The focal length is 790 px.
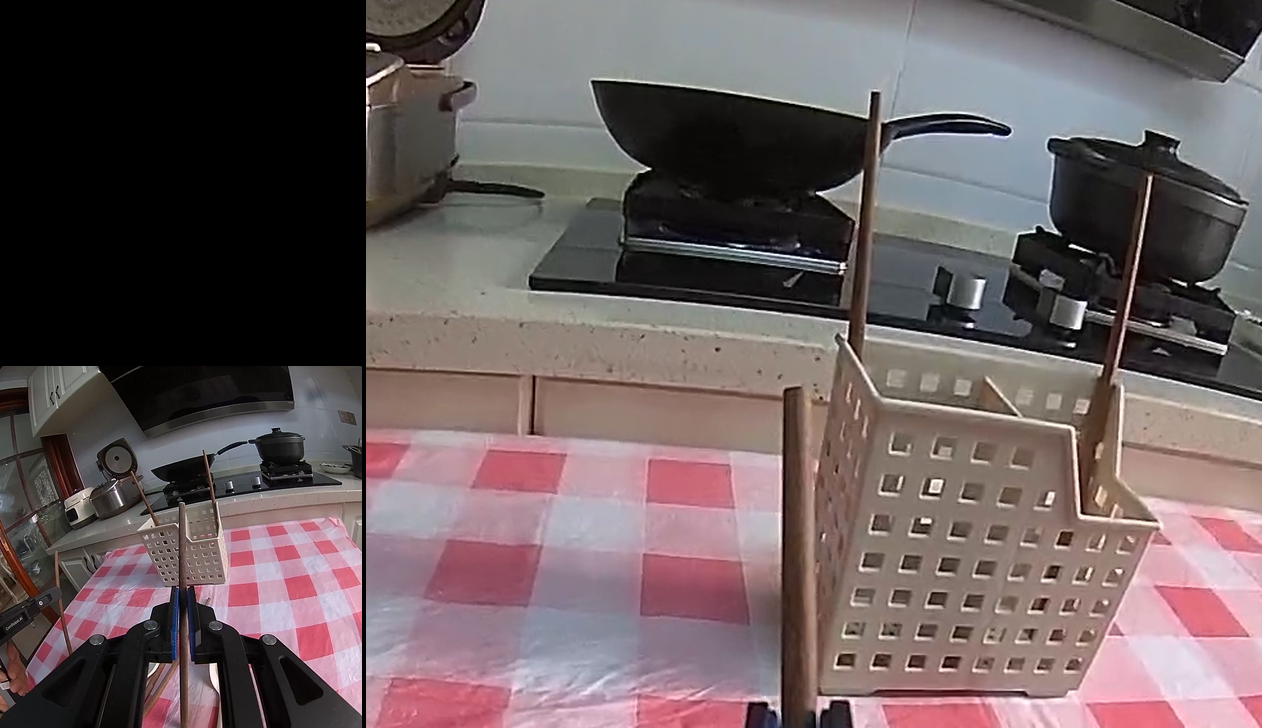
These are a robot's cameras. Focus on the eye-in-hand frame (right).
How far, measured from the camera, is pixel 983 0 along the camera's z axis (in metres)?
1.028

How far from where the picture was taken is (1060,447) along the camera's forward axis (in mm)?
305

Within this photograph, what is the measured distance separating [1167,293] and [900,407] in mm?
640

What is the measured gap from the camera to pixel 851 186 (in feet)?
3.597

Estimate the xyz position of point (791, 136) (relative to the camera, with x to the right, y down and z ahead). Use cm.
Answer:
(-1.8, -20.2, 68.0)

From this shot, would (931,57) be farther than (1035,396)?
Yes

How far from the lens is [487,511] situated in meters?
0.433

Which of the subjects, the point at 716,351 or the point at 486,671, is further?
the point at 716,351

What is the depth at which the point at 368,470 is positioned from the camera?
1.478 feet

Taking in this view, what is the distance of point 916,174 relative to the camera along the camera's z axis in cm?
110.9

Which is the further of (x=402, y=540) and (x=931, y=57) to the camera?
(x=931, y=57)

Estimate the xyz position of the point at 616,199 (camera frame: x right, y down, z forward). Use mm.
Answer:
(-250, -220, 993)

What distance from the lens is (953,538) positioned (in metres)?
0.315

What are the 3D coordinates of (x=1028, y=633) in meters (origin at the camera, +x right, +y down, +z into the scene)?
(0.101, 0.122, 0.344)

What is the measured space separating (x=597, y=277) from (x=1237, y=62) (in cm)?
97.0

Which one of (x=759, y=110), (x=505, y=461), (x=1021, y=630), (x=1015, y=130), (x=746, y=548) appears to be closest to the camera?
(x=1021, y=630)

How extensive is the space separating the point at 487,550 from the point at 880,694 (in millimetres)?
223

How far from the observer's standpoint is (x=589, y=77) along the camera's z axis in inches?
38.92

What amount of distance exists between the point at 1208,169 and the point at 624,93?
3.105 feet

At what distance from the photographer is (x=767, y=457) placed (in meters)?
0.563

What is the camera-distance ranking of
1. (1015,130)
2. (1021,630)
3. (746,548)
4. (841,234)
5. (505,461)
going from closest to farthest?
(1021,630) < (746,548) < (505,461) < (841,234) < (1015,130)

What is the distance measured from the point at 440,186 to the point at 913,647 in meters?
0.766

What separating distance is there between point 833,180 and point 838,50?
38.0cm
